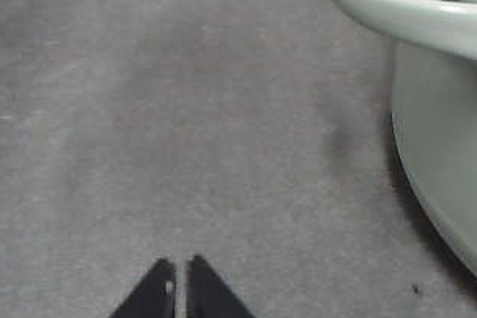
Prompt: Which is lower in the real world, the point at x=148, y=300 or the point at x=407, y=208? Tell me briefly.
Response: The one that's lower is the point at x=407, y=208.

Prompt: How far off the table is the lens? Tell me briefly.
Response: The lens's height over the table is 21.0 cm.

